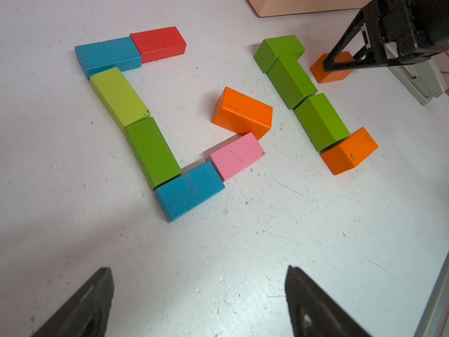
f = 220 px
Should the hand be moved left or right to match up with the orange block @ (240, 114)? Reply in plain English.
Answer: The orange block @ (240, 114) lies to the gripper's right.
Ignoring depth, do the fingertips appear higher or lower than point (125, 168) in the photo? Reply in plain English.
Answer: In the photo, the fingertips appear lower than point (125, 168).
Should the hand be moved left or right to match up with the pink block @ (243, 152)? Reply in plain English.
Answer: The pink block @ (243, 152) lies to the gripper's right.
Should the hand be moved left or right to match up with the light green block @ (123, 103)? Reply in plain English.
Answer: The light green block @ (123, 103) lies to the gripper's left.
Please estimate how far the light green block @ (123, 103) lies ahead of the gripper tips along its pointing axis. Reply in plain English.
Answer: The along-axis distance from the fingertips to the light green block @ (123, 103) works out to 147 millimeters.
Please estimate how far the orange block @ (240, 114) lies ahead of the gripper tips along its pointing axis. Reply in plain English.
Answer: Looking down the gripper's axis, the fingertips are behind the orange block @ (240, 114) by 161 millimeters.
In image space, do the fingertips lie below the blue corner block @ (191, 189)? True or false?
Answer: True.
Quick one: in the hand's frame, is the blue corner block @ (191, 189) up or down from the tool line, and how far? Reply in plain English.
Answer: The up/down offset of the blue corner block @ (191, 189) from the tool axis, in the gripper frame, is 25 millimeters down.
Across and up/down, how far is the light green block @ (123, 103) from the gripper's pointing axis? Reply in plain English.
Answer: To line the gripper up with the light green block @ (123, 103) in its own frame, it should move 71 millimeters left and 36 millimeters up.
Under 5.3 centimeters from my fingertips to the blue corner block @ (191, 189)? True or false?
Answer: False.
